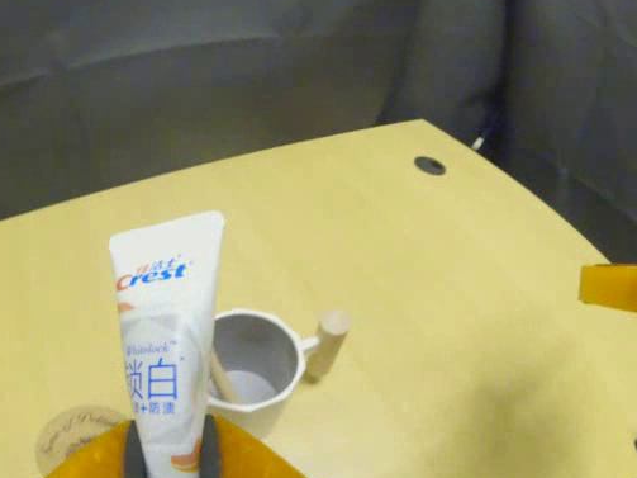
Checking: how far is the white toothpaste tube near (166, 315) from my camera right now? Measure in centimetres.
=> The camera is 10.9 centimetres from the white toothpaste tube near (166, 315).
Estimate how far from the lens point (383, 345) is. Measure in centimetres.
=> 40.6 centimetres, roughly.
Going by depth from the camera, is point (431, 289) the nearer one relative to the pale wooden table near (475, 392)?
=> No
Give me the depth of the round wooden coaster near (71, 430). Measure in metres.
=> Around 0.275 metres.
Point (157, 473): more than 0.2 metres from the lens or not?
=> No
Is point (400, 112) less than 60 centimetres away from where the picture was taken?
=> No
